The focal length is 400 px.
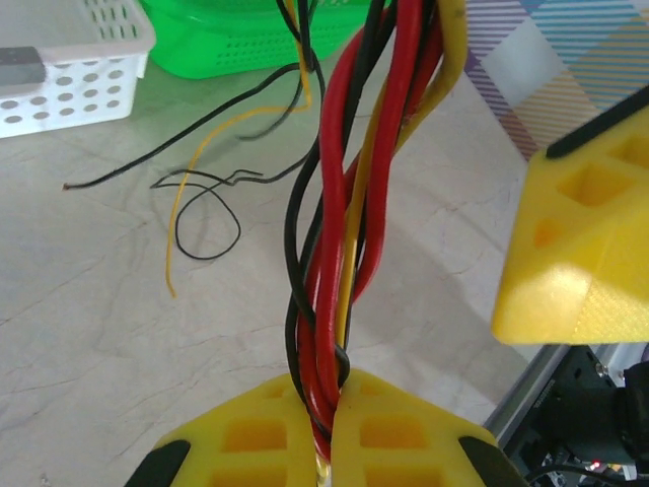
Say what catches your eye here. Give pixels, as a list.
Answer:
- cables (346,203)

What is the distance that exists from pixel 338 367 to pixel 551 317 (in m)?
0.04

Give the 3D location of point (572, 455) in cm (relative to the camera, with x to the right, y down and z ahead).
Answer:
(22.6, 18.7, 35.0)

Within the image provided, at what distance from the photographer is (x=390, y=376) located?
32.1cm

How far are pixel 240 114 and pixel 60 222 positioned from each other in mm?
169

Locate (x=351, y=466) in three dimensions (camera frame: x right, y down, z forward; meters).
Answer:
(0.005, 0.031, 0.056)

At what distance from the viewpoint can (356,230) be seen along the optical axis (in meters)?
0.07

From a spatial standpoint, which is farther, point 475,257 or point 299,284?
point 475,257

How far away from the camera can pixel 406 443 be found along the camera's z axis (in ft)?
0.22

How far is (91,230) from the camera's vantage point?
0.26m

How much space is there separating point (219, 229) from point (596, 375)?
429 mm

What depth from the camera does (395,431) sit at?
0.230 feet

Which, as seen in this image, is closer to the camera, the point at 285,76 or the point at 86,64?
the point at 86,64

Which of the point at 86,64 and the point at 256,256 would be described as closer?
the point at 86,64

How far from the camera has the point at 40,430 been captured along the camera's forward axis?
21.1 centimetres

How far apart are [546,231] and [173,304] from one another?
243 millimetres

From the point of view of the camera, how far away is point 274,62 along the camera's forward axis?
1.193ft

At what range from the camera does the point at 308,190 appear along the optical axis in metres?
0.35
